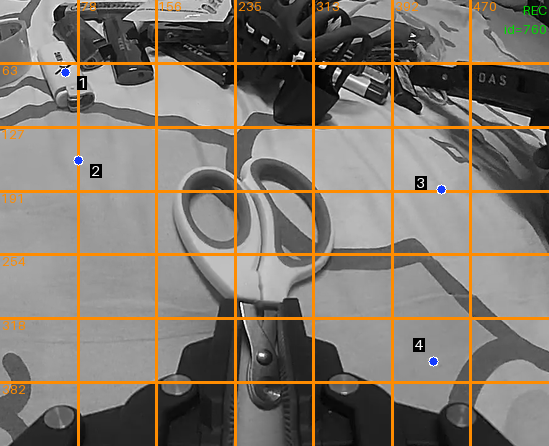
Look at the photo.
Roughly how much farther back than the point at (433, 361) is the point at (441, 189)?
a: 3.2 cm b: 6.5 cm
b

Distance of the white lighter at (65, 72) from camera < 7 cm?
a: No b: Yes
a

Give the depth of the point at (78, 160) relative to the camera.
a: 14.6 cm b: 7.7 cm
a

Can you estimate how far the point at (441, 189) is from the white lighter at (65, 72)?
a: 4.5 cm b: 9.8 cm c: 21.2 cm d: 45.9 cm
c

